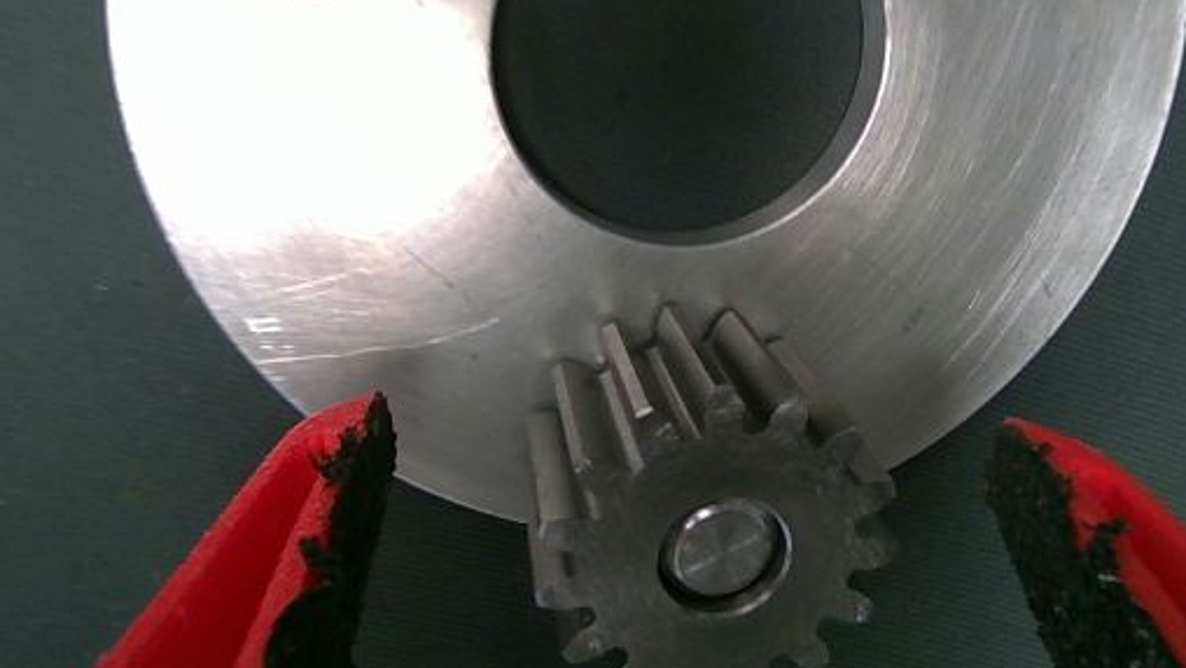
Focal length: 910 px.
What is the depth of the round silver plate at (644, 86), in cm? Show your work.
Actual size ≈ 13.7 cm
Edge pixels: (120, 86), (1173, 86)
Apparent size = 1173 - 120 = 1053 px
Distance from the camera = focal length · actual size / apparent size = 910 · 13.7 / 1053 = 11.8 cm
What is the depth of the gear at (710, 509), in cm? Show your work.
Actual size ≈ 3.8 cm
Edge pixels: (538, 509), (878, 509)
Apparent size = 878 - 538 = 340 px
Distance from the camera = focal length · actual size / apparent size = 910 · 3.8 / 340 = 10.2 cm
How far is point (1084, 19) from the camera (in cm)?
12.1
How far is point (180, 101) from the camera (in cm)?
10.5
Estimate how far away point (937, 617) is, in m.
0.151
